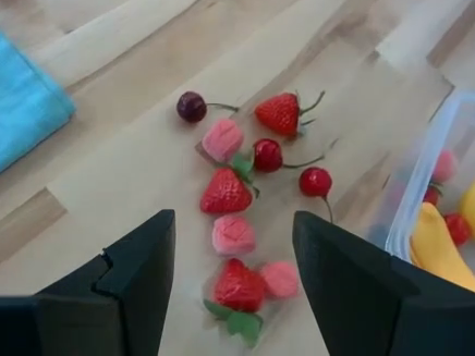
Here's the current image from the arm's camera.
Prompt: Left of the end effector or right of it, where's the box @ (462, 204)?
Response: Right, as far as I can tell.

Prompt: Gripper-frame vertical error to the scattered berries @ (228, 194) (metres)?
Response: Move 0.044 m down.

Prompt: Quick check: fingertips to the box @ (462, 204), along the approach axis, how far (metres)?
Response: Roughly 0.168 m.

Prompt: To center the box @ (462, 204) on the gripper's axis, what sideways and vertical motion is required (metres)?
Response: Move the gripper 0.206 m right and 0.075 m down.

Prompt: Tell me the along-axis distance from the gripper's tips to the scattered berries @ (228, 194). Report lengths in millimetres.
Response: Roughly 119 mm ahead of the tips.

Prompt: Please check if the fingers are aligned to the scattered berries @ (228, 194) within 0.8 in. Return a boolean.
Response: false

